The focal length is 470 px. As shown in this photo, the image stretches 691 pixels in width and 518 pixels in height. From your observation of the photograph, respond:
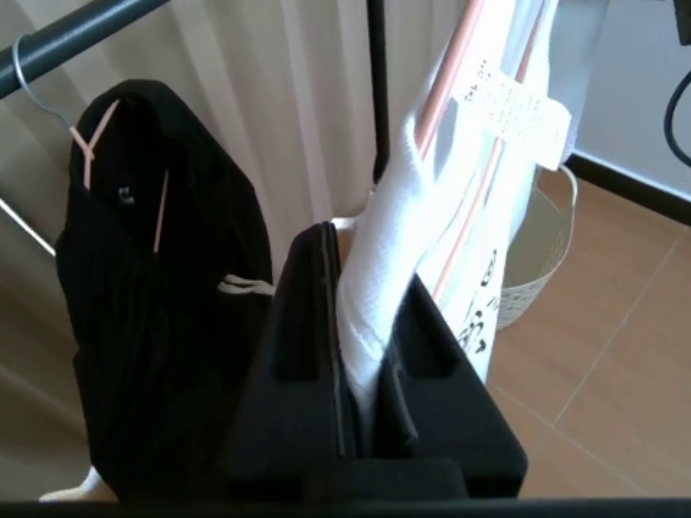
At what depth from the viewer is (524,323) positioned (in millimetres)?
1402

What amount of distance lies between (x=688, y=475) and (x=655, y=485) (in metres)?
0.076

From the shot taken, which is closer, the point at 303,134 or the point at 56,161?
the point at 56,161

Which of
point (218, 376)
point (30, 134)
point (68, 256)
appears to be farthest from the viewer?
point (30, 134)

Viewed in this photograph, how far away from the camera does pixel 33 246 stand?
728 millimetres

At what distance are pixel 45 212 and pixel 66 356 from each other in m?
0.343

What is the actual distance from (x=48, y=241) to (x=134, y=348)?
0.544 metres

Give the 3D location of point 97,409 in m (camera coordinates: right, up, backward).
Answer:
(-0.167, -0.101, -0.301)

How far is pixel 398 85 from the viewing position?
3.729 ft

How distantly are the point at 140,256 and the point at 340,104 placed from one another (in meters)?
0.805

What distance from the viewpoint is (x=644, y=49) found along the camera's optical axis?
46.20 inches

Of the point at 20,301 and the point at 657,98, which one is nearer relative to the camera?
the point at 20,301

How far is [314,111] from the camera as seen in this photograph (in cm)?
102.3

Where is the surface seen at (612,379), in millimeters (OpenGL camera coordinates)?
(686, -312, -1274)

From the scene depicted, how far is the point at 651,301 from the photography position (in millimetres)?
1380

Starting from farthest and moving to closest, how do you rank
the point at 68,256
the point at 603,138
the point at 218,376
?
the point at 603,138 → the point at 218,376 → the point at 68,256

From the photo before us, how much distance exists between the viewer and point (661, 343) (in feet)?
4.285

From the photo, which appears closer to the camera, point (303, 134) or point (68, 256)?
point (68, 256)

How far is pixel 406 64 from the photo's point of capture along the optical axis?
1.086m

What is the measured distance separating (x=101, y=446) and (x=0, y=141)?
20.91 inches

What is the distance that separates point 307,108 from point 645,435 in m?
1.107

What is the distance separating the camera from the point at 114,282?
1.062 ft

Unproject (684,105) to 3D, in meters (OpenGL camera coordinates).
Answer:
(0.823, 0.375, -1.218)
